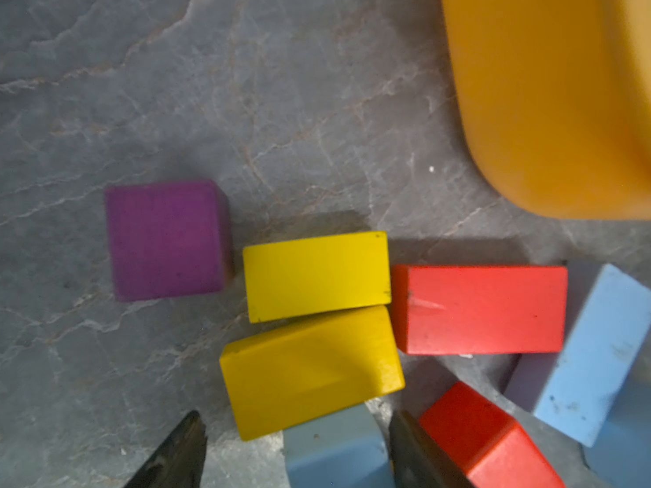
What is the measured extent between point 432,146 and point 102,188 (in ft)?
0.407

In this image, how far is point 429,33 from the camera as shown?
0.393 feet

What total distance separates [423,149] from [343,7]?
2.30 inches

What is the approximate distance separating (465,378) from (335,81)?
122 mm

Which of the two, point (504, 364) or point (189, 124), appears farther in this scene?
point (504, 364)

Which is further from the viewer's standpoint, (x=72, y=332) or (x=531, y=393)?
(x=531, y=393)

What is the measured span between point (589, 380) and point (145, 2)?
206mm

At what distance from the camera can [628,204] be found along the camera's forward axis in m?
0.079

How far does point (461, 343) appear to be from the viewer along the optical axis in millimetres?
109

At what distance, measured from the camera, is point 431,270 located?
0.106 metres

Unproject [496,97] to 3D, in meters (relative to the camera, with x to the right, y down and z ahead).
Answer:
(0.050, -0.041, 0.093)

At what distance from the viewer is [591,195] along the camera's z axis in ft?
0.279

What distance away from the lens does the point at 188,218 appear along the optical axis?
0.076 meters

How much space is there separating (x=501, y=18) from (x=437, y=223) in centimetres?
6.2

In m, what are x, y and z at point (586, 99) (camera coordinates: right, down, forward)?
(0.054, -0.028, 0.068)

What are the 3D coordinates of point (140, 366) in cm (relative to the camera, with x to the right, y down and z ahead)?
(-6.8, 4.2, 10.1)

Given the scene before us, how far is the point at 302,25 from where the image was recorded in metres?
0.111

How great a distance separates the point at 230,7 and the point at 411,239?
0.105 meters

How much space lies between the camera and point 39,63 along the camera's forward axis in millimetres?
93

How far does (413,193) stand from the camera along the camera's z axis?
0.394ft

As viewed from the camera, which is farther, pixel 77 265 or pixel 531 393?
pixel 531 393
